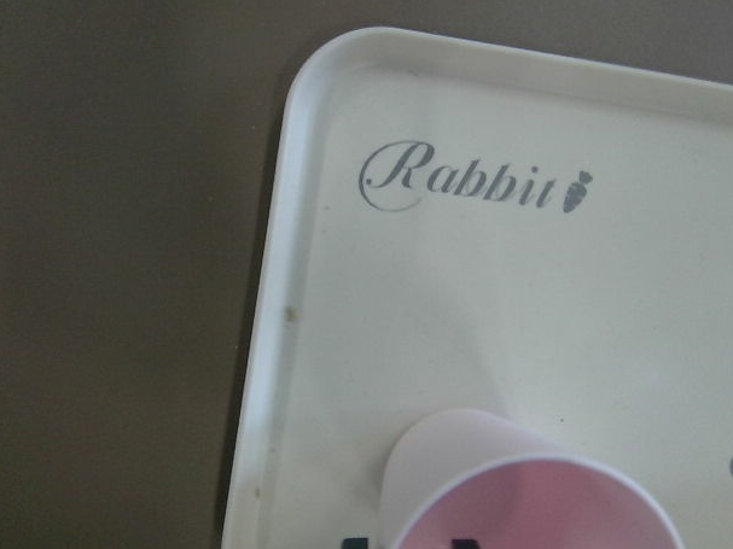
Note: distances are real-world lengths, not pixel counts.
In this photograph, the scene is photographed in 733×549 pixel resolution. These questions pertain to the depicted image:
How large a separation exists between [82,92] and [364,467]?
0.567ft

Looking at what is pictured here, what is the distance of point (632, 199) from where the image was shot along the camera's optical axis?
0.21 metres

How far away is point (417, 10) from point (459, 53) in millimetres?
25

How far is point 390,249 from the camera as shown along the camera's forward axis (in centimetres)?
21.0

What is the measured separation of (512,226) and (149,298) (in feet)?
0.45

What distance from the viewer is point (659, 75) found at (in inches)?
8.22

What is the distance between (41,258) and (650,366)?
23.1 centimetres

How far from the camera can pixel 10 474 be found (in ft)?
0.68

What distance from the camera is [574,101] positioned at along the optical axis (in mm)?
212

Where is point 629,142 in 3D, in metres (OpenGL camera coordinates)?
(0.101, 0.050, -0.213)

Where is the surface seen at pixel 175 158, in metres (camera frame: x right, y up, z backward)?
(-0.070, 0.043, -0.207)

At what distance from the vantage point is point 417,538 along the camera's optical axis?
0.686 feet

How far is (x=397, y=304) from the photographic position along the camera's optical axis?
21.0 cm

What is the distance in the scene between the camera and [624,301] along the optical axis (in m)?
0.21

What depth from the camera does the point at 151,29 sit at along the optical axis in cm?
20.6

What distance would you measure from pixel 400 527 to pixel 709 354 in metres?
0.14

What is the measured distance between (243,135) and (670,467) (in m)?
0.21

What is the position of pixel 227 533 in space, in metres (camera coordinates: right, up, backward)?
(-0.051, -0.095, -0.205)
